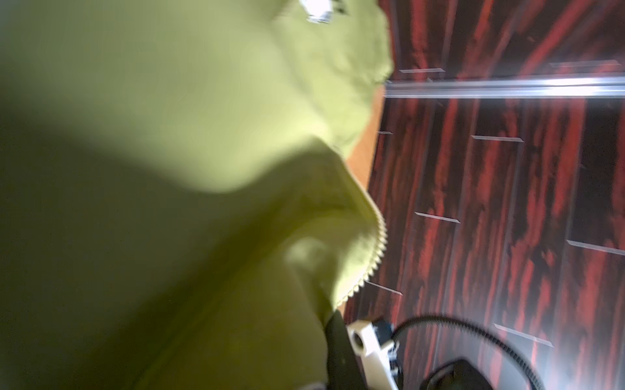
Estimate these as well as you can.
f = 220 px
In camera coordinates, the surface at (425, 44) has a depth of 0.522 metres.
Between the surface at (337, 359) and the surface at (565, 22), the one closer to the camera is the surface at (337, 359).
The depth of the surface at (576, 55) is 0.465 metres.
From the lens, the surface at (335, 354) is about 0.065 metres away.
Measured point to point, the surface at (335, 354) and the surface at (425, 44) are 0.647 metres apart.
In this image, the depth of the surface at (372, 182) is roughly 0.707 metres.
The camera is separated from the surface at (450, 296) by 0.596 metres.
